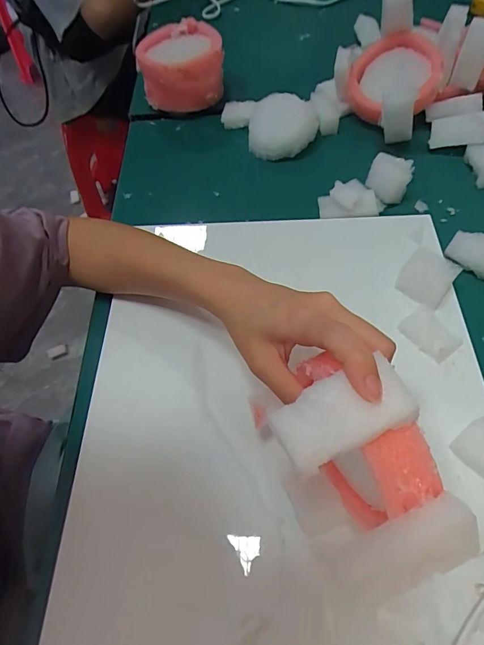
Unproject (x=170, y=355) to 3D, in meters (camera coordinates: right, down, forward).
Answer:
(-0.059, 0.027, 0.338)

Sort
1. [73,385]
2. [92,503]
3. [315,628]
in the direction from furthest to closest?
[73,385] > [92,503] > [315,628]

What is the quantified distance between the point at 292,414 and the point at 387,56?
47.9 cm

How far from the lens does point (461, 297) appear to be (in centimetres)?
35.2

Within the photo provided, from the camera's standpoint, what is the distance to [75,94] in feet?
3.147

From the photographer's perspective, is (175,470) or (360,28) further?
(360,28)

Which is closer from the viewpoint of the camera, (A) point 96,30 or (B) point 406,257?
(B) point 406,257

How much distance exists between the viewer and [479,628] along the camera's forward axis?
9.06 inches

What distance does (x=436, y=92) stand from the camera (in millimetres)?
443

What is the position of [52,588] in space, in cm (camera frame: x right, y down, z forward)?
(-11.5, 16.2, 25.1)

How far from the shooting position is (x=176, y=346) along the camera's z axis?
0.342m

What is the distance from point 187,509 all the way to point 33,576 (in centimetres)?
20.8

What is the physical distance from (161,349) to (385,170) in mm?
290

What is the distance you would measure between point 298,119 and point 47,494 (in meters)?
0.485

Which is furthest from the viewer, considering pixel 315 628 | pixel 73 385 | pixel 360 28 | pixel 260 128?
pixel 73 385

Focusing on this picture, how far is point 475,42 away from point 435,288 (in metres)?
0.300

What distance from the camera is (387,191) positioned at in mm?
417

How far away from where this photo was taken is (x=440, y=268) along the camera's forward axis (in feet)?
1.134

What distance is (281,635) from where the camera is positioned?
237 mm

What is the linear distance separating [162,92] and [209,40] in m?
0.080

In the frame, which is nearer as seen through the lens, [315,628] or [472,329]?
[315,628]

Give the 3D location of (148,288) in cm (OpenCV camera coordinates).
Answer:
(-7.4, -2.7, 32.6)

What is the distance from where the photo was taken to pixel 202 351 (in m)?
0.338
